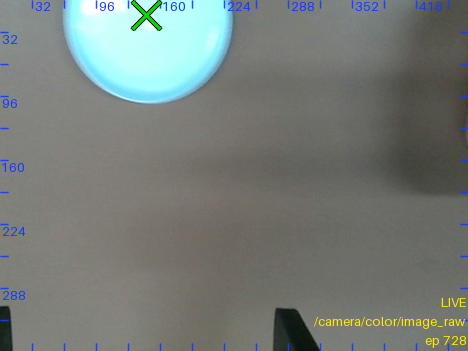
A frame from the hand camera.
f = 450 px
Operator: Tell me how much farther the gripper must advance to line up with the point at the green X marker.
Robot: 375 mm.
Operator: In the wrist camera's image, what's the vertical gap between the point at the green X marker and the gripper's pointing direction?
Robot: 205 mm up.
